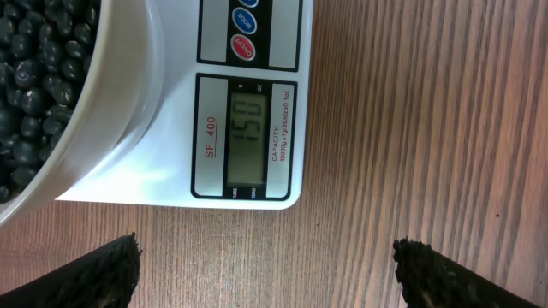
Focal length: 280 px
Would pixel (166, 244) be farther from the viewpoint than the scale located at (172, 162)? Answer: Yes.
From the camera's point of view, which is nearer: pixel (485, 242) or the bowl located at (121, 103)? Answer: bowl located at (121, 103)
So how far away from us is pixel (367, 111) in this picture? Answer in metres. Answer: 0.175
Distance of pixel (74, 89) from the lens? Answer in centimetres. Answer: 10.9
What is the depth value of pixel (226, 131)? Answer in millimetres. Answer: 152
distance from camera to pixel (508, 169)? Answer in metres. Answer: 0.181
